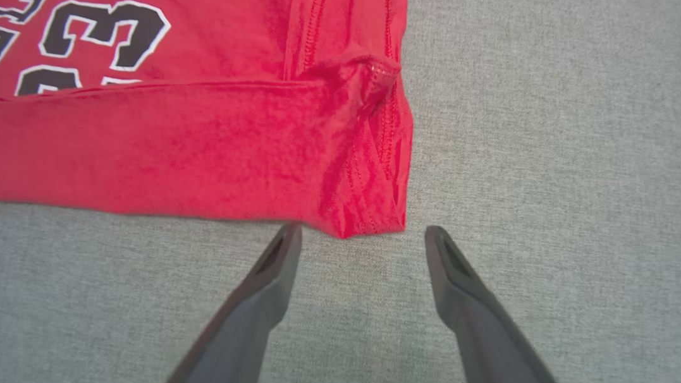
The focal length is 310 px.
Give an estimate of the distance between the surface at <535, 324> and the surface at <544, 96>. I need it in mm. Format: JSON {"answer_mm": 121}
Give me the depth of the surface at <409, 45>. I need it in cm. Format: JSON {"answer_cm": 17.9}
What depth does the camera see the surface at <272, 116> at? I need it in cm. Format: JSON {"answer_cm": 15.5}
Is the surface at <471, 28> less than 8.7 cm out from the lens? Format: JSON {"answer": false}
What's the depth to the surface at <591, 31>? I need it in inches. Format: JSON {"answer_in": 7.2}
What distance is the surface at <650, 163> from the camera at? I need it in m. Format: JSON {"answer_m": 0.157}
